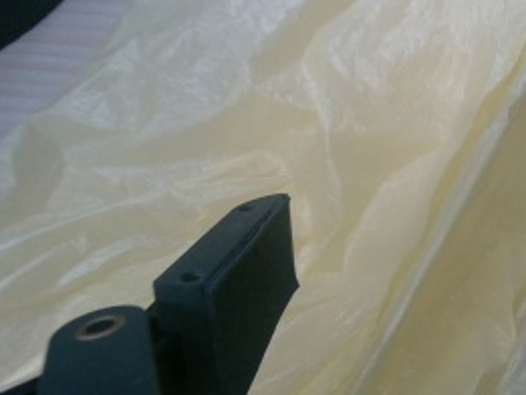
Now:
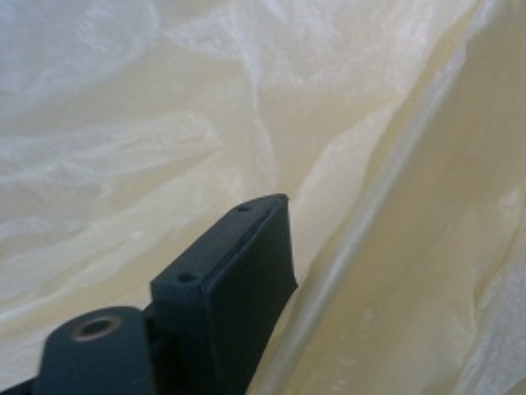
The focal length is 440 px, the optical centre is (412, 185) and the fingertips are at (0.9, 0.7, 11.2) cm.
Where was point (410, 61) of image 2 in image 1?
[450, 113]
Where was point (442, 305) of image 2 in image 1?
[486, 314]
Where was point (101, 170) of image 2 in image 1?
[198, 197]
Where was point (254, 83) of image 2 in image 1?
[327, 130]
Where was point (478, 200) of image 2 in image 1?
[510, 232]
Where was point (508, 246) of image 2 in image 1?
out of view
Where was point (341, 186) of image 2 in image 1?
[395, 217]
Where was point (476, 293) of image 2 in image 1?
[514, 306]
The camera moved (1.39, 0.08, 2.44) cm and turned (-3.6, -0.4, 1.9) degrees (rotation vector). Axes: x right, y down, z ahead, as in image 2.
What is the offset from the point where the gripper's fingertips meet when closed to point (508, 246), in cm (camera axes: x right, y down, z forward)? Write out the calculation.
In image 1: out of view, so can't triangulate
Depth ≈ 10.9 cm
Right of the camera = (x - centre x) · depth / focal length = (508 - 412) · 10.9 / 440 = 2.4 cm
Down from the camera = (y - centre y) · depth / focal length = (246 - 185) · 10.9 / 440 = 1.5 cm
Offset = (right, down, depth) - fingertips = (2.4, 1.5, 10.9) - (0.9, 0.7, 11.2) = (1.5, 0.8, -0.3) cm
Would closing now pinch that exact spot? yes
